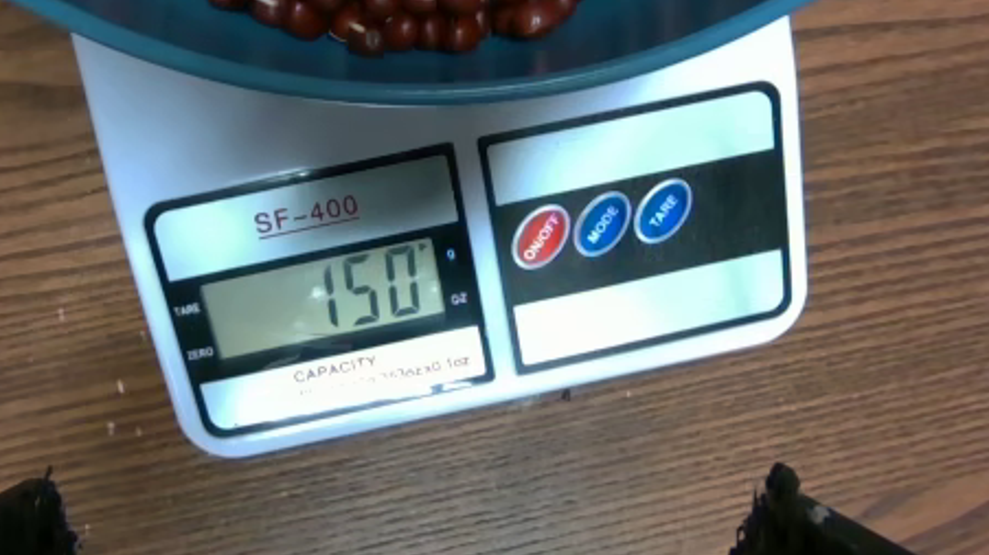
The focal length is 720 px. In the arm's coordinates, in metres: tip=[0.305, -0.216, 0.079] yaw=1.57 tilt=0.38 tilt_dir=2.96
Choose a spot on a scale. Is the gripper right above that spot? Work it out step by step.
Scale: pixel (411, 262)
Going straight down, the gripper lands at: (394, 390)
Offset right in the image ≈ 0.004 m
Offset up in the image ≈ 0.030 m
Image right, in the arm's axes = (cos(yaw), sin(yaw)) = (cos(1.57), sin(1.57)) = (0.001, 1.000)
Image up, in the arm's axes = (-sin(yaw), cos(yaw)) = (-1.000, 0.001)
Move = offset right × image right + offset up × image up = 0.004 × (0.001, 1.000) + 0.030 × (-1.000, 0.001) = (-0.030, 0.004) m
New position = tip + move = (0.305, -0.216) + (-0.030, 0.004) = (0.275, -0.212) m
Length of the move = √((-0.030)² + 0.004²) = 0.030 m
Lined up (within 0.02 m)? 0.030 ≥ 0.02, so no
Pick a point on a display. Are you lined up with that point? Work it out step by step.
Display: pixel (323, 299)
Going straight down, the gripper lands at: (394, 390)
Offset right in the image ≈ -0.016 m
Offset up in the image ≈ 0.022 m
Image right, in the arm's axes = (cos(yaw), sin(yaw)) = (cos(1.57), sin(1.57)) = (0.001, 1.000)
Image up, in the arm's axes = (-sin(yaw), cos(yaw)) = (-1.000, 0.001)
Move = offset right × image right + offset up × image up = -0.016 × (0.001, 1.000) + 0.022 × (-1.000, 0.001) = (-0.022, -0.016) m
New position = tip + move = (0.305, -0.216) + (-0.022, -0.016) = (0.283, -0.232) m
Length of the move = √((-0.022)² + (-0.016)²) = 0.027 m
Lined up (within 0.02 m)? 0.027 ≥ 0.02, so no
